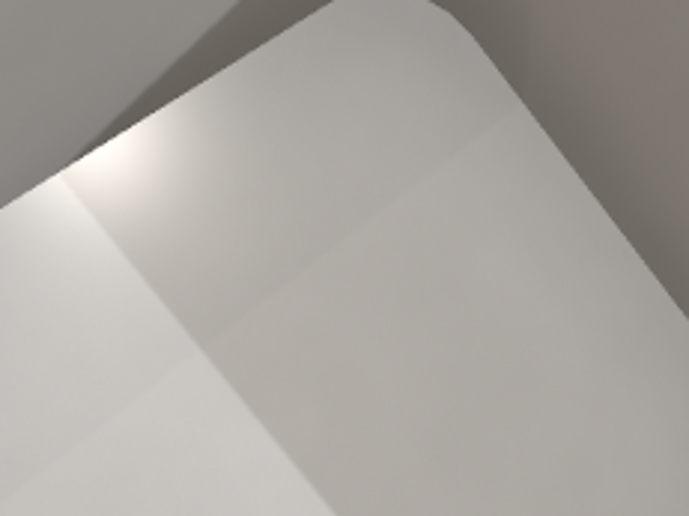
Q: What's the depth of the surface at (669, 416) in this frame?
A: About 24.2cm
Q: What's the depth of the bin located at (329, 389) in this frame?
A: About 21.5cm
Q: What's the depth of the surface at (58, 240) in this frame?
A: About 20.6cm
